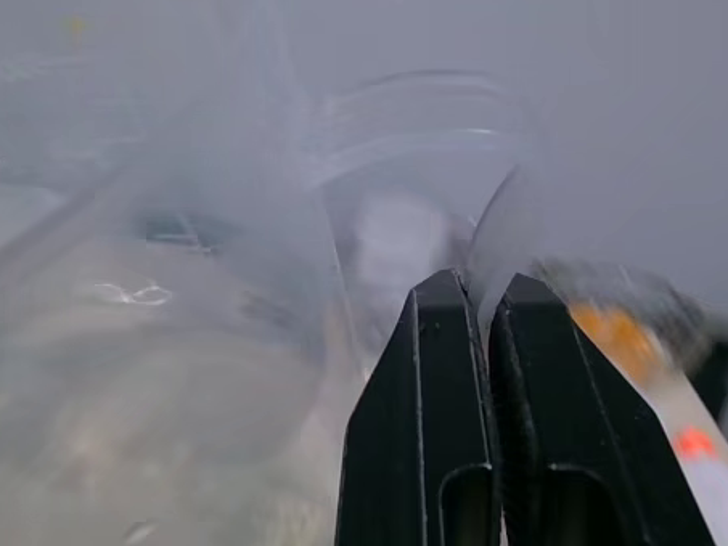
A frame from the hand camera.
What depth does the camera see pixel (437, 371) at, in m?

The distance from the camera to pixel (437, 371) comes out to 0.067m.

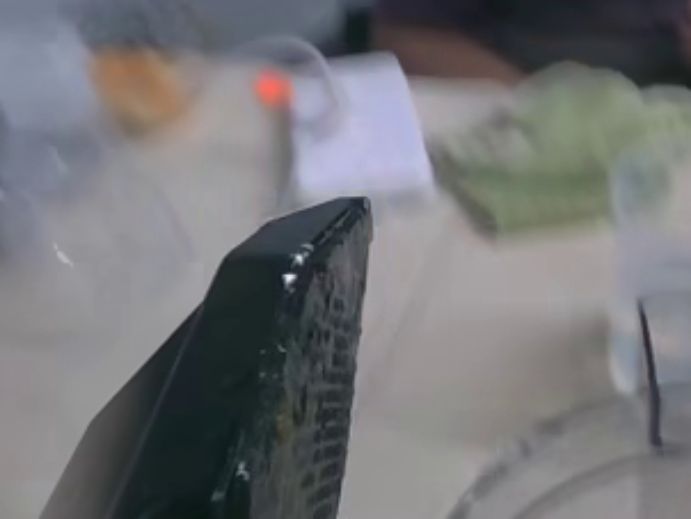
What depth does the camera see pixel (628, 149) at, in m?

The distance from the camera to pixel (628, 149) comes out to 0.577m.

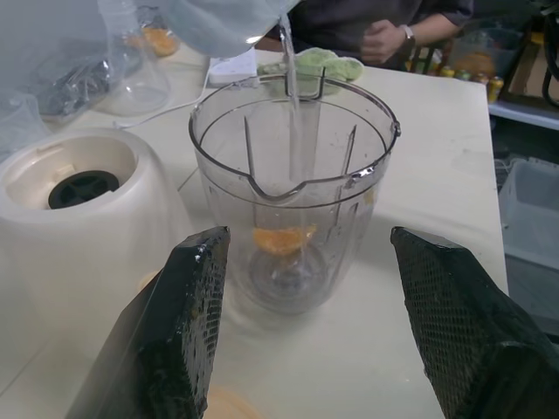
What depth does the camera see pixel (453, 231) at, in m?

The distance from the camera to pixel (453, 231) comes out to 0.382m.

